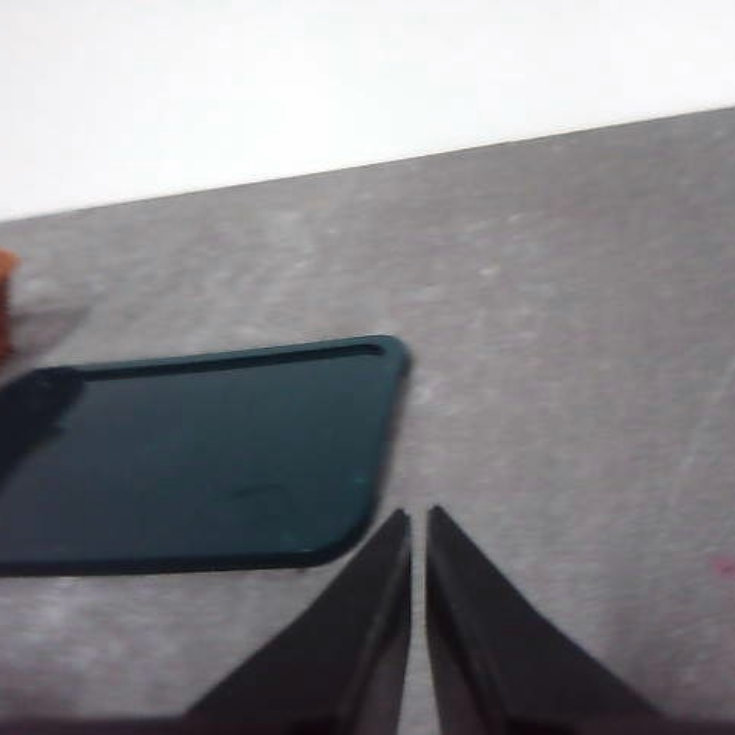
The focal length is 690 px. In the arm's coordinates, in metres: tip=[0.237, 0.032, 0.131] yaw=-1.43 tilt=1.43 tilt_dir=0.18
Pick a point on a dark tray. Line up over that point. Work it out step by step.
Dark tray: at (160, 461)
Going straight down, the gripper lands: below the picture
Offset right in the picture ~ -0.160 m
Offset up in the picture ~ 0.189 m
Picture right, in the arm's axes = (cos(yaw), sin(yaw)) = (cos(-1.43), sin(-1.43)) = (0.140, -0.990)
Picture up, in the arm's axes = (-sin(yaw), cos(yaw)) = (0.990, 0.140)
Move = offset right * picture right + offset up * picture up = -0.160 * (0.140, -0.990) + 0.189 * (0.990, 0.140) = (0.165, 0.185) m
Goal = tip + move = (0.237, 0.032) + (0.165, 0.185) = (0.402, 0.217) m
Distance to move = sqrt(0.165**2 + 0.185**2) = 0.248 m
Lined up already (within 0.02 m)? 0.248 >= 0.02, so no
